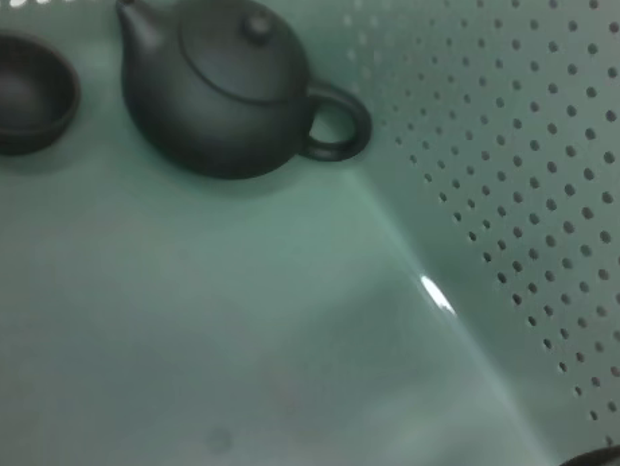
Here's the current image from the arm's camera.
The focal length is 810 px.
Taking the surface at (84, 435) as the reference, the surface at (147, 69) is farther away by 0.040m.
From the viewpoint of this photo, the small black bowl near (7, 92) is 0.304m away.
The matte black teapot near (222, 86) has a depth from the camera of 0.300m.
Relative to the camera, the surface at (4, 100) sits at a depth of 0.303m.
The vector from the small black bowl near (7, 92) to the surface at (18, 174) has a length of 0.031m.
